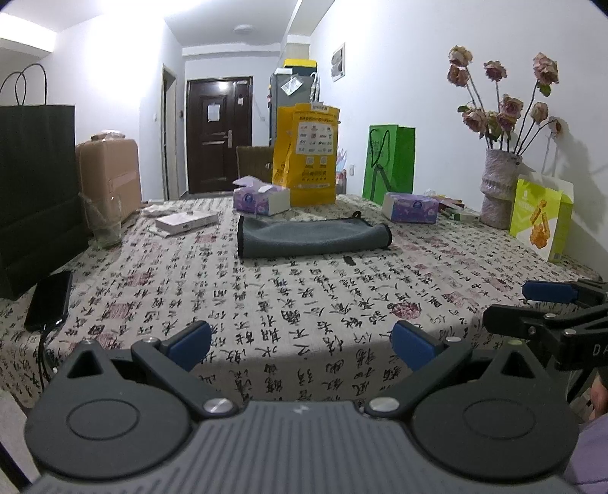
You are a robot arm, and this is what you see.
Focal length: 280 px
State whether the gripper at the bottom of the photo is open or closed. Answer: The gripper is open, with a wide gap between its blue-tipped fingers.
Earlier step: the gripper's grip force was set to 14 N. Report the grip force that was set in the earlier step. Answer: The grip force was set to 14 N.
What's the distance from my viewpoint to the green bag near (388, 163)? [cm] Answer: 84.4 centimeters
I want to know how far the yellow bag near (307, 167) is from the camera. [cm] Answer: 78.8 centimeters
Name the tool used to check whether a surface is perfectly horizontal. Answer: A spirit level
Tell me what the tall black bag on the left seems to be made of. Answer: It seems to be made of stiff paper.
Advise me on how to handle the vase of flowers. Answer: Grip the vase gently, keeping it upright.
